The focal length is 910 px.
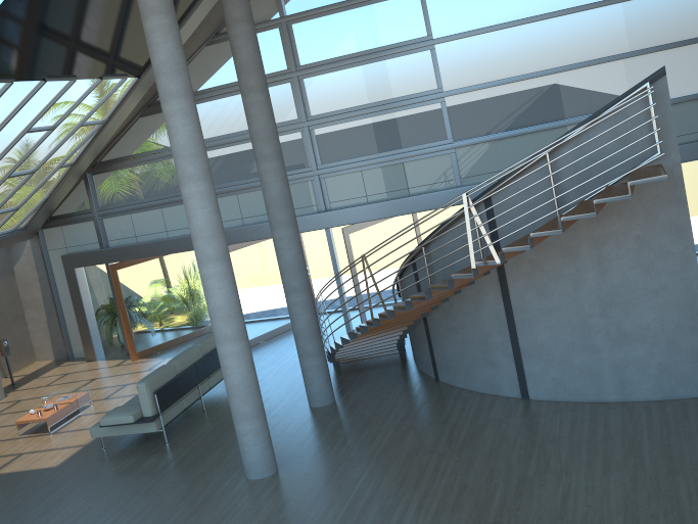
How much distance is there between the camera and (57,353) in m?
19.5

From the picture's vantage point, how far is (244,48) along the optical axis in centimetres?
1184

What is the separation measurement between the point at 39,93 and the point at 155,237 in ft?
16.7

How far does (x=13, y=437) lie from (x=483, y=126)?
9164 millimetres

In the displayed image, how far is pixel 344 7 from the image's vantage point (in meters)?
15.4

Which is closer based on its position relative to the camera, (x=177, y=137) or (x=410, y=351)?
(x=177, y=137)

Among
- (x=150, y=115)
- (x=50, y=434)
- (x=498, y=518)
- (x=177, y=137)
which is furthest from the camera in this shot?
(x=150, y=115)

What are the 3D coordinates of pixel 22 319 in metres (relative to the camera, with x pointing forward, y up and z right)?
(19.61, -1.25, -7.13)

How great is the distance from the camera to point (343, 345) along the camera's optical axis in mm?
12486

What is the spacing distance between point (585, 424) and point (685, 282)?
1887 millimetres

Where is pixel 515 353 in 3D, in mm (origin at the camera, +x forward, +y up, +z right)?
(11170, -1115, 2023)

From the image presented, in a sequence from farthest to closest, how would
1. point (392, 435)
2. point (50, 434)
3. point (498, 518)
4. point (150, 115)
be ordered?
point (150, 115) → point (50, 434) → point (392, 435) → point (498, 518)

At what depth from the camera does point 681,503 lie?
7.96 metres

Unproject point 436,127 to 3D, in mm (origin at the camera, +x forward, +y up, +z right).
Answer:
(15476, 2308, 1499)

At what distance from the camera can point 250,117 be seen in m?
12.0

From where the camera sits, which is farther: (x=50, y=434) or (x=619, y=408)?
(x=50, y=434)

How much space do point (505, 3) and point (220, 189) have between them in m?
6.05

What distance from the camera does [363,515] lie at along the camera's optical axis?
8.95 meters

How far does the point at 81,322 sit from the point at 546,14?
1090 centimetres

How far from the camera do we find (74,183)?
1765 cm

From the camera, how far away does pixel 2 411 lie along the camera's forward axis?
16.0 meters

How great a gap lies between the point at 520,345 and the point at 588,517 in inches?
130
